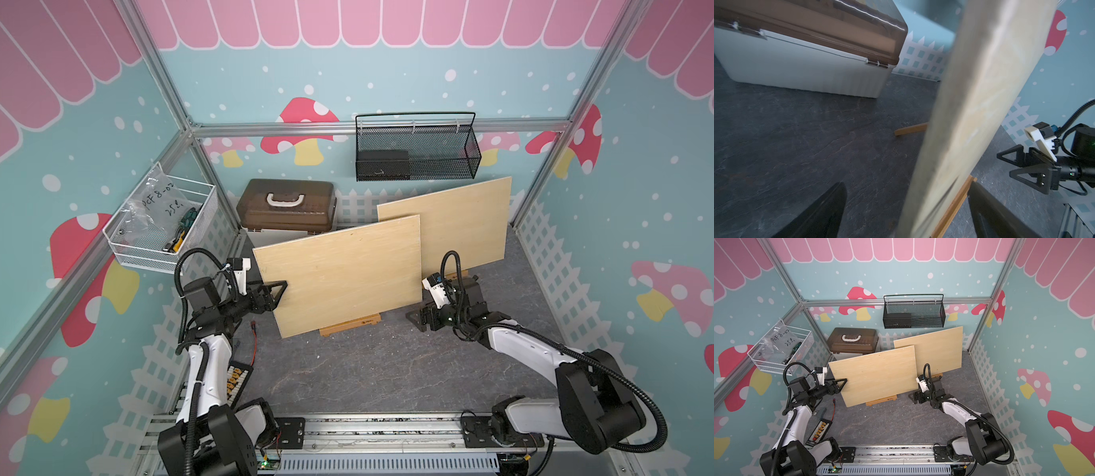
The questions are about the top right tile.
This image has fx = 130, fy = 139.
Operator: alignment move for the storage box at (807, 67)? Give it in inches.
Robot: left: 8.0, up: 1.8
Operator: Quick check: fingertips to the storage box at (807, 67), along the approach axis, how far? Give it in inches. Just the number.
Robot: 8.6
